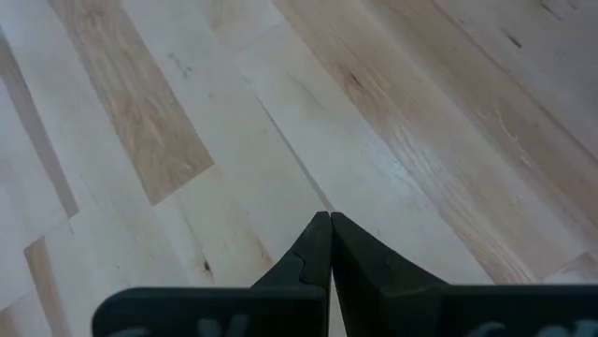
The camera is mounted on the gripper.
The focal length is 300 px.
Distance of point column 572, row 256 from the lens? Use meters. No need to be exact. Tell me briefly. From the lens, point column 572, row 256 is about 0.14m away.
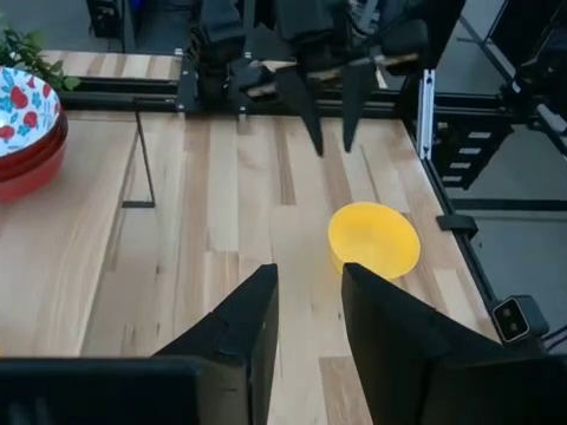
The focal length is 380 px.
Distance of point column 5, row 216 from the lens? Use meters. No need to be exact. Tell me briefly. From the lens, point column 5, row 216 is about 0.33m away.
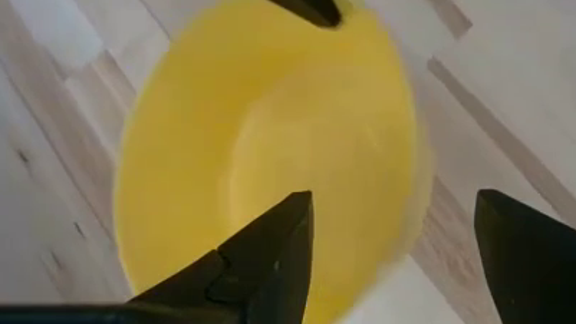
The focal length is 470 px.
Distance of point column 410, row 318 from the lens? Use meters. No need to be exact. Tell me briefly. From the lens, point column 410, row 318 is about 0.30m away.
